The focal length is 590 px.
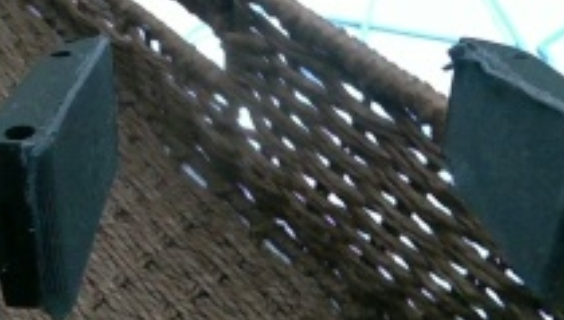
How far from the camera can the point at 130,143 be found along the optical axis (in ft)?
0.913

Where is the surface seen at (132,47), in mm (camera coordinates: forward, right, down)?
(255, -67, -50)

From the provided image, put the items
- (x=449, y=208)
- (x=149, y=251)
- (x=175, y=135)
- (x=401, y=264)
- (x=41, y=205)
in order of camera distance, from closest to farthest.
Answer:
(x=41, y=205), (x=449, y=208), (x=401, y=264), (x=149, y=251), (x=175, y=135)

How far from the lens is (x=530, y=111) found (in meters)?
0.092

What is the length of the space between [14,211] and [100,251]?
17.4 cm

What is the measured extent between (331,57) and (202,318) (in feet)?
0.386

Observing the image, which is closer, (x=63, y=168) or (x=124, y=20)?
(x=63, y=168)

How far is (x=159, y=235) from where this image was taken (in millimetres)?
250

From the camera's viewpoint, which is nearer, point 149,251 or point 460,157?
point 460,157

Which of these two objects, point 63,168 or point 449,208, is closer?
point 63,168

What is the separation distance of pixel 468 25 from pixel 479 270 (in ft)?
0.738

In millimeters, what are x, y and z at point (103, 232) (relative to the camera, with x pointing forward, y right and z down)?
(249, -77, 31)

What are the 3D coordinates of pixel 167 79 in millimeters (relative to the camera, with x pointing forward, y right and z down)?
(246, -49, -35)

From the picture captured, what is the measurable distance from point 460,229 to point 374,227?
3.4cm

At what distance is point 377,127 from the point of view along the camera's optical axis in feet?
0.585

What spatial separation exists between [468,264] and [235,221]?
11.1 cm

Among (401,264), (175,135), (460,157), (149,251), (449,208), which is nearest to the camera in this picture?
(460,157)

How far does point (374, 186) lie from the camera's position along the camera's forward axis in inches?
7.51

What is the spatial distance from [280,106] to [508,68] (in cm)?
11.2

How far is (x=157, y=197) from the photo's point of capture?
26.2cm

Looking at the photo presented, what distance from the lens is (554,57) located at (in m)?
0.351

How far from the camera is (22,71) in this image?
29.7cm

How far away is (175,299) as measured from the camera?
235mm
